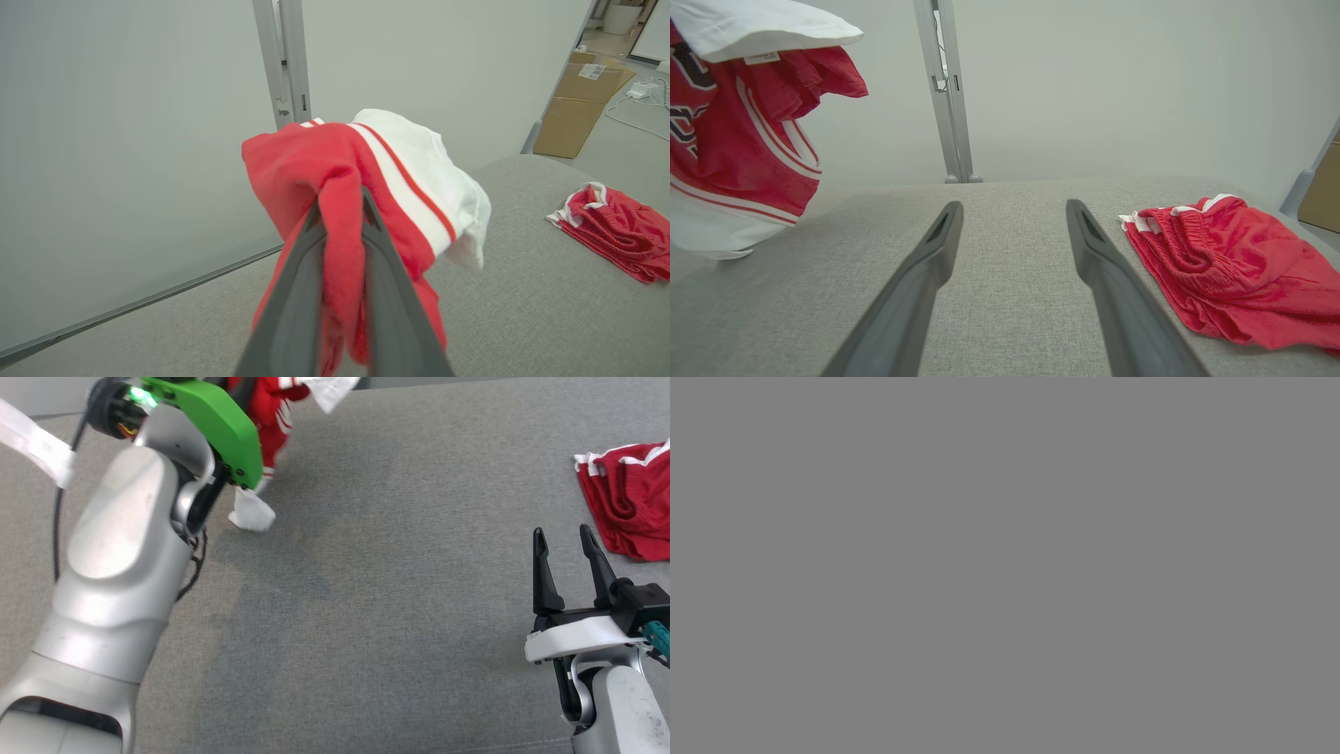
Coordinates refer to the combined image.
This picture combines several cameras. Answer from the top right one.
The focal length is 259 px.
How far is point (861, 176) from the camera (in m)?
0.755
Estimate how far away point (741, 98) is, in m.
0.231
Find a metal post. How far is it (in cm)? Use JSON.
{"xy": [942, 94], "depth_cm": 63.1}
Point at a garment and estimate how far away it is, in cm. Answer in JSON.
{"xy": [733, 142], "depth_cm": 23.9}
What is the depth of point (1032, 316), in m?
0.210
